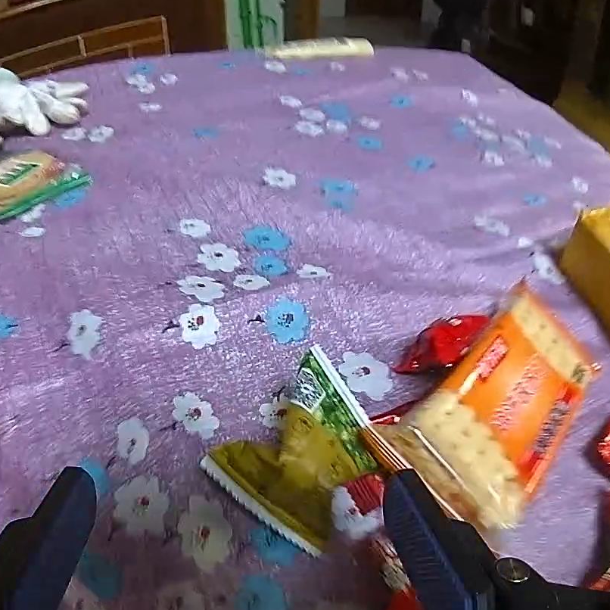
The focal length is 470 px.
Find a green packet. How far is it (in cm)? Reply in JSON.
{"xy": [285, 483], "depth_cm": 14.9}
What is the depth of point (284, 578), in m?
0.148
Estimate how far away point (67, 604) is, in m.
0.141
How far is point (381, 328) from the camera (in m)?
0.215
